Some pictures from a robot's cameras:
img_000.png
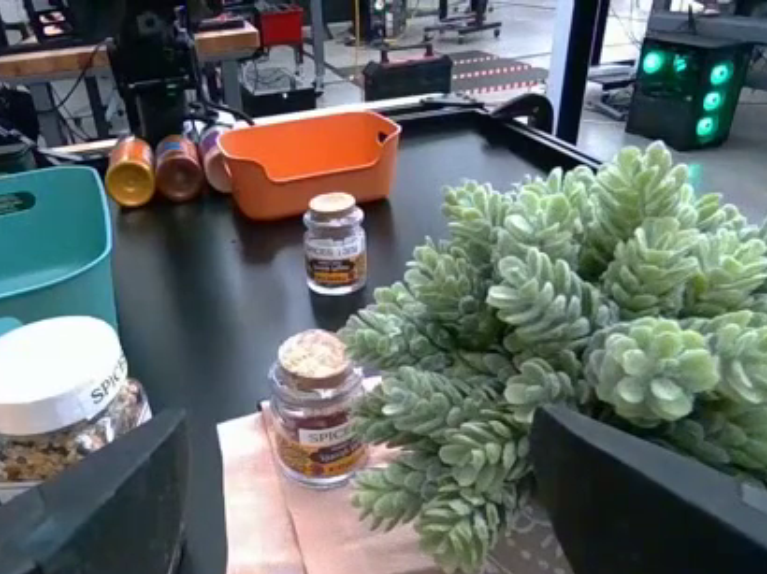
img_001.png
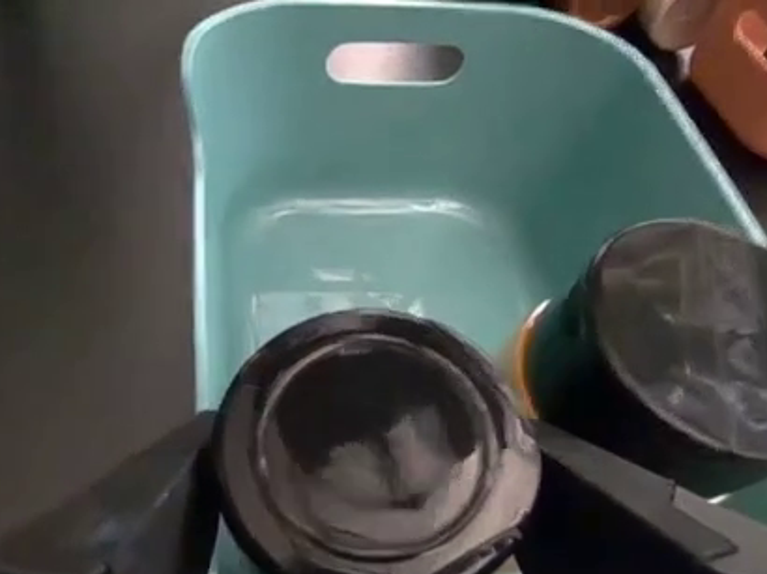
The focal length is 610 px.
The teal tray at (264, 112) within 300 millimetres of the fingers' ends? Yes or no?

Yes.

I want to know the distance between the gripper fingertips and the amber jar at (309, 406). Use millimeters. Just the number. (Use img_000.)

135

